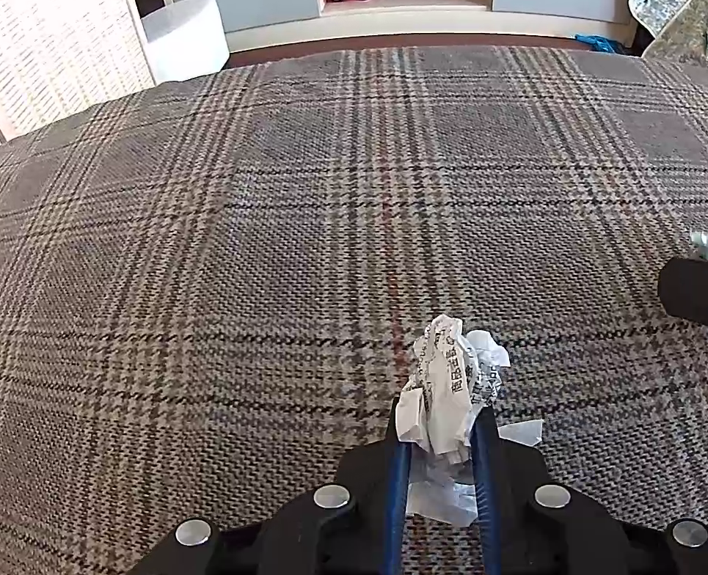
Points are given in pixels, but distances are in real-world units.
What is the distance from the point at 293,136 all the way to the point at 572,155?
0.537 feet

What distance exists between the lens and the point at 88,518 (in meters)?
0.144

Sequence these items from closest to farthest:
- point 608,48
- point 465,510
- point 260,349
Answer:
point 465,510
point 260,349
point 608,48

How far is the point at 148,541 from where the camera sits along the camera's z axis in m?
0.137

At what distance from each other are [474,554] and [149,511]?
0.118 meters

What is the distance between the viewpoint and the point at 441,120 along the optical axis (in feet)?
0.836

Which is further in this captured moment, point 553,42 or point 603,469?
point 553,42

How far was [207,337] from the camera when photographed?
0.608 ft

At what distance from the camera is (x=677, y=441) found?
0.128m

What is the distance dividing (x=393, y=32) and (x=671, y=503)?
1373 millimetres

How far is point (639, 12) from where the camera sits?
0.966 m

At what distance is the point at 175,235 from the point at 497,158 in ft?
0.578

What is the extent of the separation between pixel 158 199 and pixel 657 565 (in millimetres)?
273

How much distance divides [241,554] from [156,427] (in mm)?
114

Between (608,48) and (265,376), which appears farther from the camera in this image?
(608,48)

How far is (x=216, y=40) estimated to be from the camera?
1060mm

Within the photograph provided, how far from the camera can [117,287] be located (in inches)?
8.33

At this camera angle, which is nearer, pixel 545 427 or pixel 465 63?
pixel 545 427

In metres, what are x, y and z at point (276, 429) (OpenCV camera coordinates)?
(-0.029, 0.051, 0.158)

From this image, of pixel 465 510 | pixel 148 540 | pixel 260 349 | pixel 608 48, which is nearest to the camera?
pixel 465 510

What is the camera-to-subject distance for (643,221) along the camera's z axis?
191 mm

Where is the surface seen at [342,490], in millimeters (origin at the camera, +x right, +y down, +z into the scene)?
(-3, 37, 77)

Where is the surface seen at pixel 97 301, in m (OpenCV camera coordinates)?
(-0.135, 0.006, 0.209)
